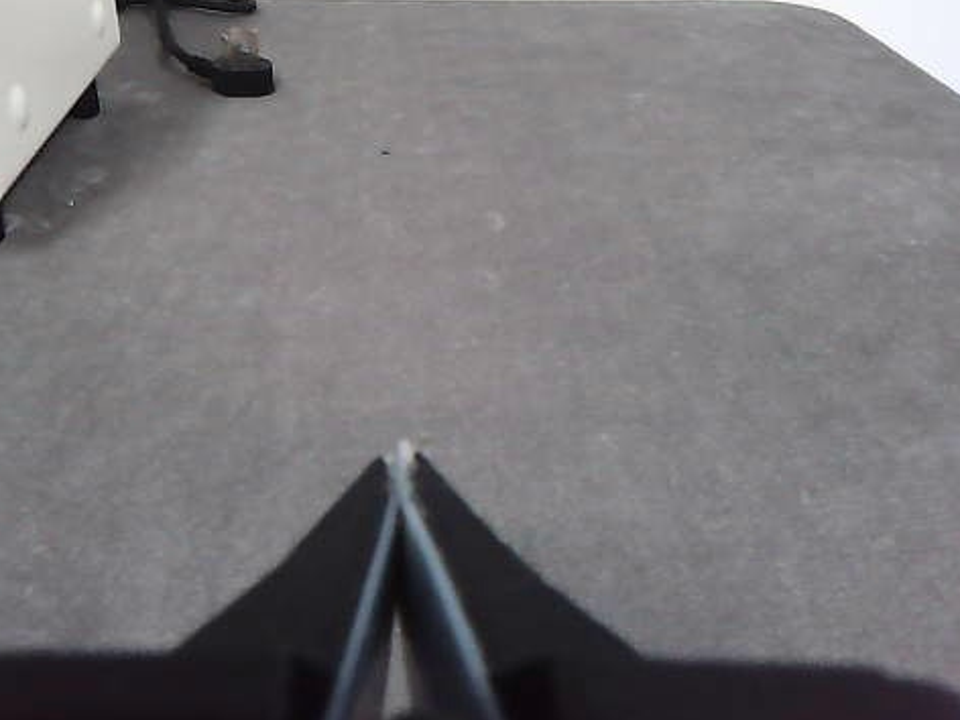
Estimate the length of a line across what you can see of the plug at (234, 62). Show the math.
Real size ≈ 3.6 cm
Opposite edges: (212, 62), (271, 62)
Size in the image = 271 − 212 = 59 px
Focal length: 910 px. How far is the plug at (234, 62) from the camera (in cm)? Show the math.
Distance = focal length × real size / size in the image = 910 × 3.6 / 59 = 55.5 cm
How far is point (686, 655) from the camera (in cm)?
24.4
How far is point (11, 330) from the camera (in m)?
0.349
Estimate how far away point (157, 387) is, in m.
0.326
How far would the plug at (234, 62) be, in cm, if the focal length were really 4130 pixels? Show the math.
Distance = focal length × real size / size in the image = 4130 × 3.6 / 59 = 252.0 cm
